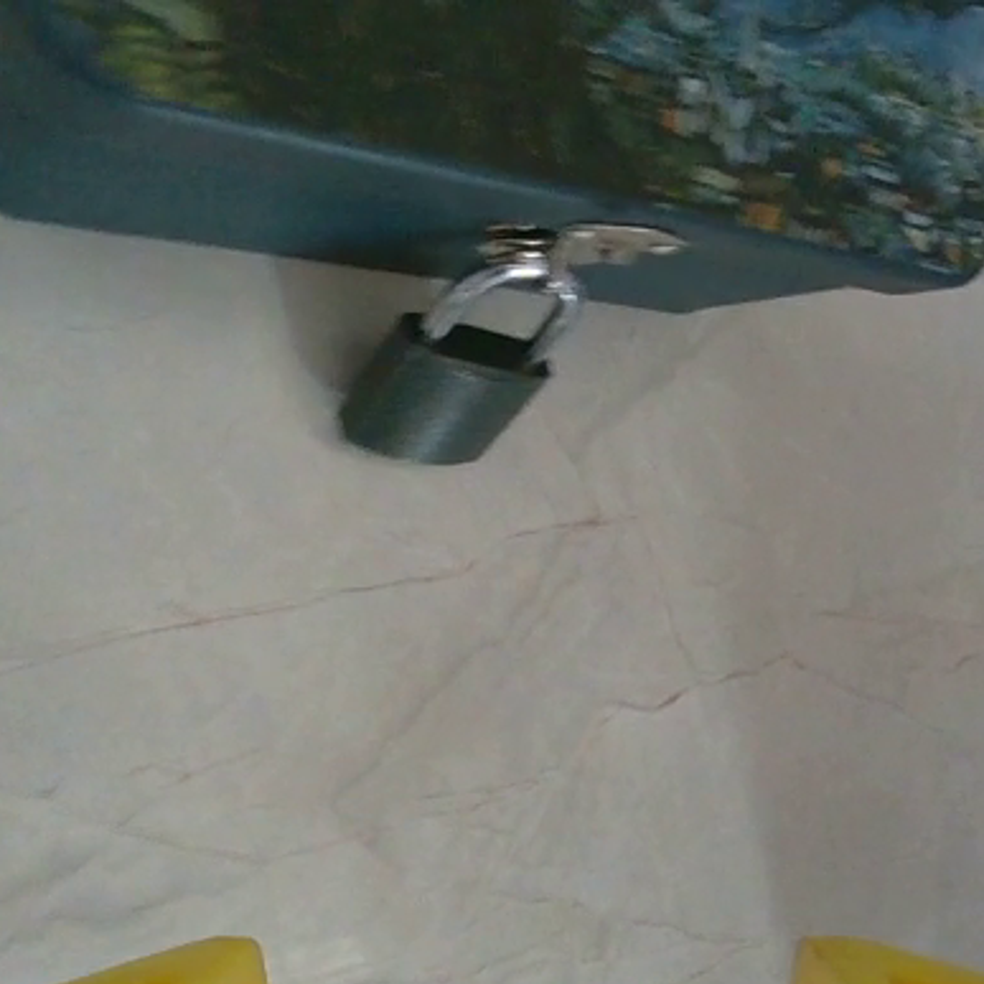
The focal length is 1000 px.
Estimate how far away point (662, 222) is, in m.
0.14
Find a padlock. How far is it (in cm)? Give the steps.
Pixel: (448, 382)
Edge pixels: (412, 313), (519, 410)
Apparent size = √((519 − 412)² + (410 − 313)²) = 144 px
Physical size ≈ 2.8 cm
Distance from the camera = focal length × physical size / apparent size = 1000 × 2.8 / 144 = 19.4 cm
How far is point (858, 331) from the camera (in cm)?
28.5
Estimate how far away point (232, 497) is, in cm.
18.5
